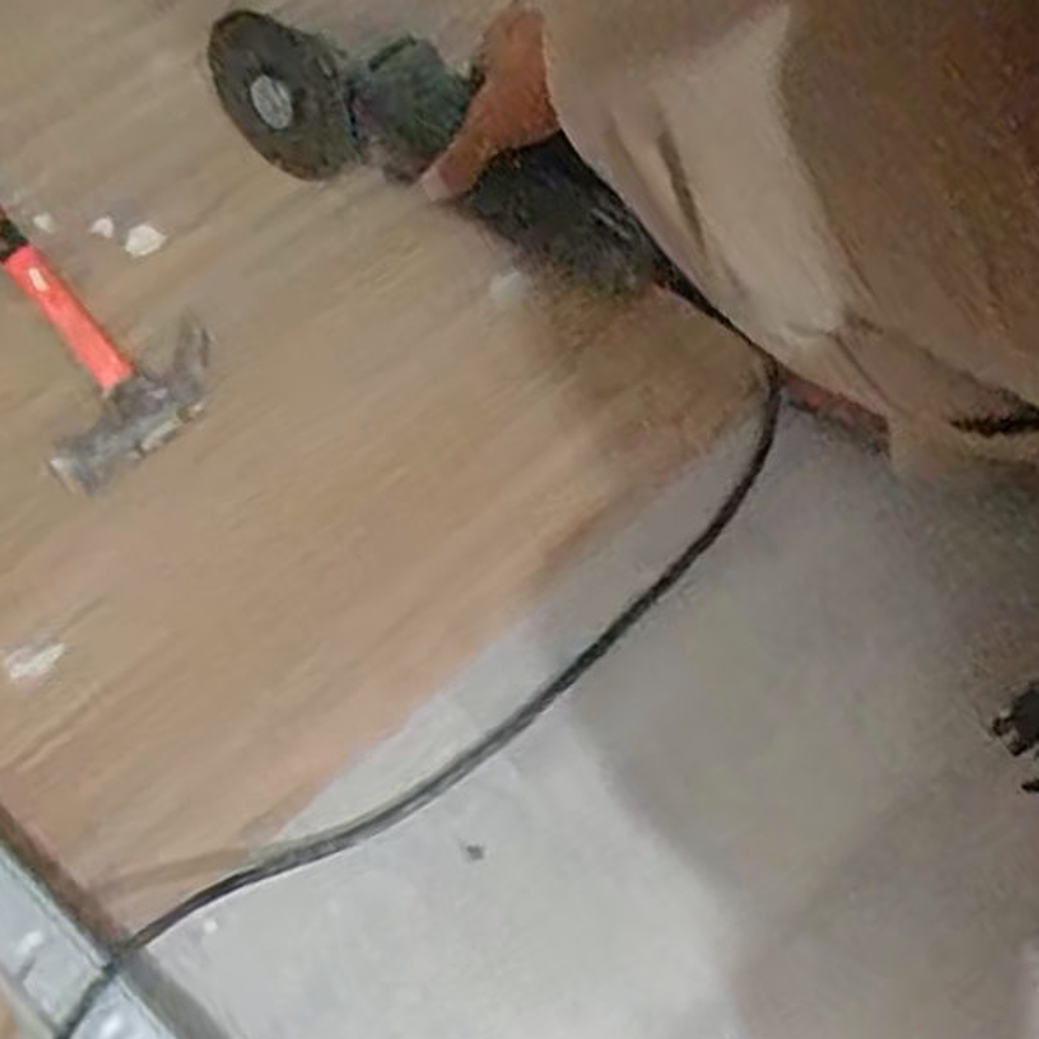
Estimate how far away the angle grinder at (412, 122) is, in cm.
74.6
